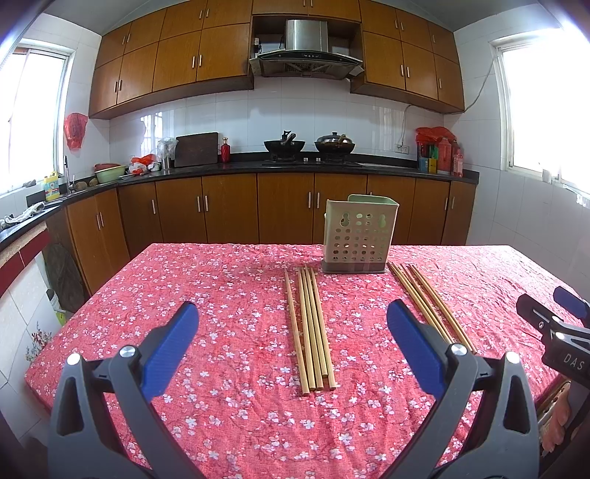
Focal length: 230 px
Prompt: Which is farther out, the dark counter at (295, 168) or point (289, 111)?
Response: point (289, 111)

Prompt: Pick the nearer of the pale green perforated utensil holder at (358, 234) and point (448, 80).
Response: pale green perforated utensil holder at (358, 234)

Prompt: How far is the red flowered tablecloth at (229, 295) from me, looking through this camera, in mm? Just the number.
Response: 355

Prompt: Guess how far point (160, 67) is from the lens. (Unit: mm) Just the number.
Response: 1184

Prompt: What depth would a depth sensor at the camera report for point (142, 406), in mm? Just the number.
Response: 40

